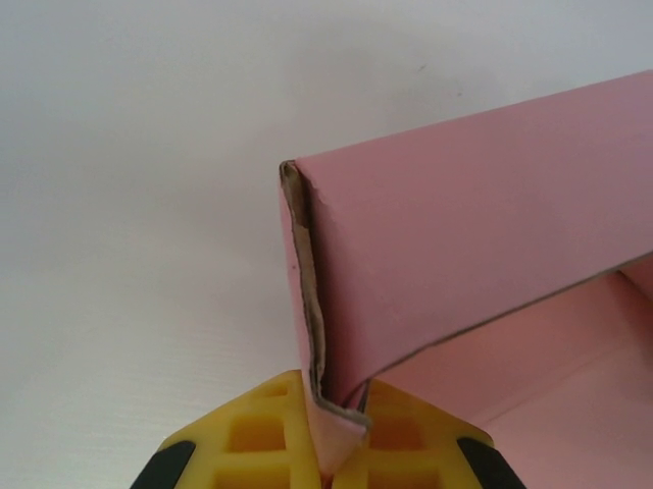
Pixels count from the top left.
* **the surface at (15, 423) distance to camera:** 21.5 cm.
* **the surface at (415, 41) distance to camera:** 35.2 cm.
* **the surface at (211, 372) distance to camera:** 24.8 cm.
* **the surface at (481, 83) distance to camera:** 36.2 cm.
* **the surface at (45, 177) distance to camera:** 24.5 cm.
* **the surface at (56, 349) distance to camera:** 22.7 cm.
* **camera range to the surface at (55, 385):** 22.4 cm.
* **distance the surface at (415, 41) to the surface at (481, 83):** 7.1 cm.
